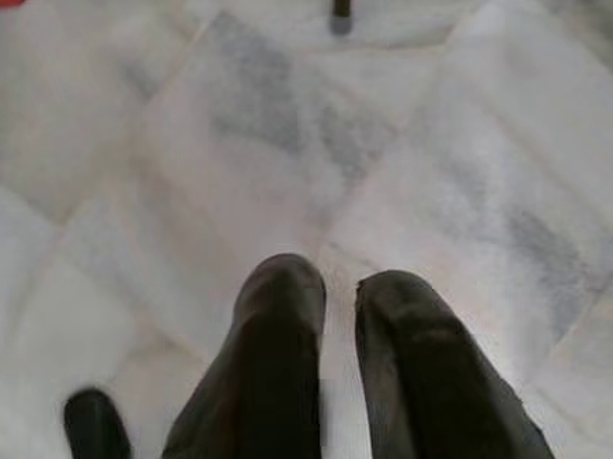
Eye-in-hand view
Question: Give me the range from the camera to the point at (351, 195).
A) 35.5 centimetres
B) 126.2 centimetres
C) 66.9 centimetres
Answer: C) 66.9 centimetres

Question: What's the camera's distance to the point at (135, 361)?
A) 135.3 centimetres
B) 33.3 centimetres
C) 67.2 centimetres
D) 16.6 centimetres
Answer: C) 67.2 centimetres

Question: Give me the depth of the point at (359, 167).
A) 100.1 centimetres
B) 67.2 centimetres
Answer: B) 67.2 centimetres

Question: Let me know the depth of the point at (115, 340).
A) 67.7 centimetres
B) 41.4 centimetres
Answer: A) 67.7 centimetres

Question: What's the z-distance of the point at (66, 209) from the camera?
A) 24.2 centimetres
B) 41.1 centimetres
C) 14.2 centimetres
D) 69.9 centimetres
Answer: D) 69.9 centimetres

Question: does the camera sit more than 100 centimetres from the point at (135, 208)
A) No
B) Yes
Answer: A) No

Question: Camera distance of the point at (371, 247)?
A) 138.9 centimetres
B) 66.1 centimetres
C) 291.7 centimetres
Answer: B) 66.1 centimetres

